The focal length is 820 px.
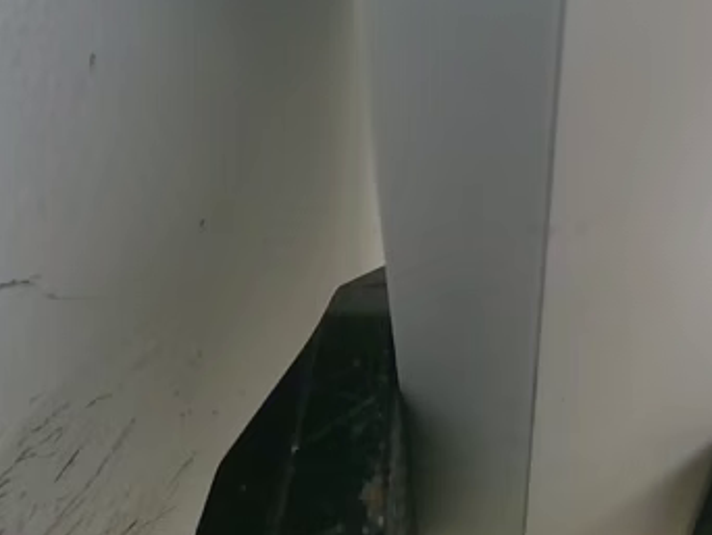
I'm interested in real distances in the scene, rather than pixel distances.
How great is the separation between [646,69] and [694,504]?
0.042 metres

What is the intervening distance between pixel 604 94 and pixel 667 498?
39 millimetres

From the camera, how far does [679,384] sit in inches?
2.39

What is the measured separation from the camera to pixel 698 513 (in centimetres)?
7.3

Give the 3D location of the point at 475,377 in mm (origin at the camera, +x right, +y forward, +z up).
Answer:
(9, 62, -8)

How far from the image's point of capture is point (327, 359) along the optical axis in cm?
7.1

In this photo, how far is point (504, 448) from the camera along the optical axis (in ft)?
0.216

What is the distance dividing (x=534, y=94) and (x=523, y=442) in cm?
2.9

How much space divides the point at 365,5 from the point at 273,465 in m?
0.034

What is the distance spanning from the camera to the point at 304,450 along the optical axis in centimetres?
6.4

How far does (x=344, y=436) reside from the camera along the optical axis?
0.064 metres

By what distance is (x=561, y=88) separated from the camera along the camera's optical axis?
0.160 feet

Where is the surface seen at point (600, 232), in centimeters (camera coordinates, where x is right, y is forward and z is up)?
(1.6, 5.3, 0.2)

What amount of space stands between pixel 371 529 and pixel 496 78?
0.104ft

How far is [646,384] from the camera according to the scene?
6.0 centimetres

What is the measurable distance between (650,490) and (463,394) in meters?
0.020

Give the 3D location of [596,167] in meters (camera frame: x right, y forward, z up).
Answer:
(0.015, 0.051, 0.006)

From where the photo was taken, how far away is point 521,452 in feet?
0.216
